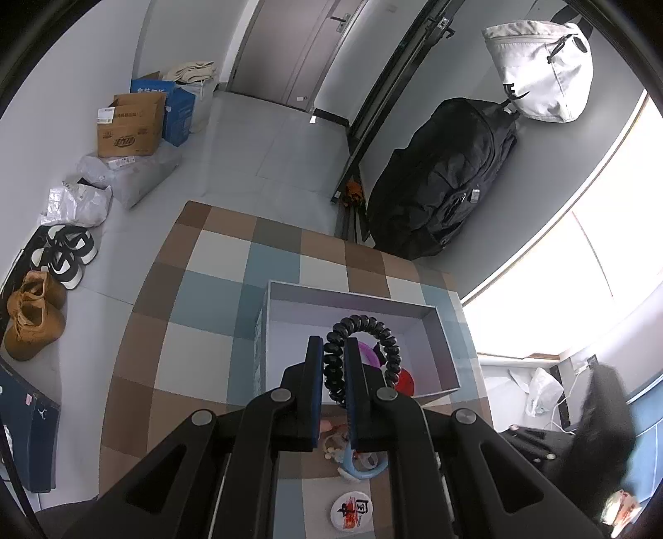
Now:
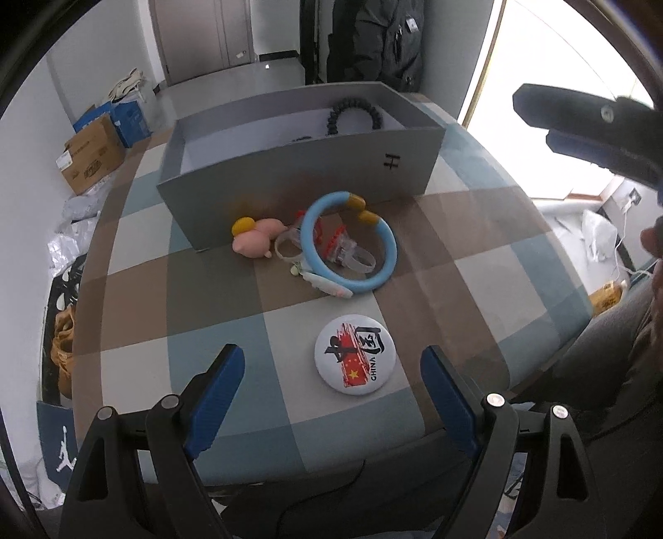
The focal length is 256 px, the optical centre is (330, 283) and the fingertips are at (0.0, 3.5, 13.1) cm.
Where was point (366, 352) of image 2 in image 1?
[358, 512]
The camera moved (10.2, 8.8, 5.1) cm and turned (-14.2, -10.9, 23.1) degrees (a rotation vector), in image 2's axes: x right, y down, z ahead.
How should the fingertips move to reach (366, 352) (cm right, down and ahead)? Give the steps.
Same point in image 1: (358, 512)
Lens distortion: too large to triangulate
Depth ≈ 12.4 cm
Right of the camera ≈ 1.8 cm
Down from the camera ≈ 3.5 cm
Offset = (right, down, depth) - fingertips = (1.8, 3.5, 12.4) - (0.0, 3.5, 13.1) = (1.8, 0.0, -0.7) cm
Between the fingers? yes
